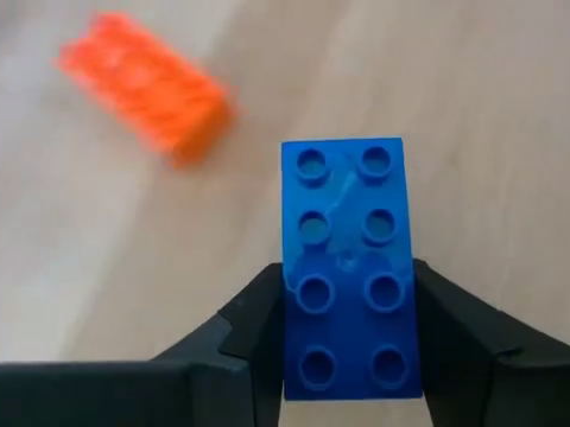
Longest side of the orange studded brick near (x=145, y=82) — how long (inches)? 2.6
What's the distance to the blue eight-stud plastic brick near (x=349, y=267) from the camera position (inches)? 3.5
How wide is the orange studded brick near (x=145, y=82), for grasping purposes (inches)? 1.3
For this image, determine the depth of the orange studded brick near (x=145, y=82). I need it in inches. 5.7
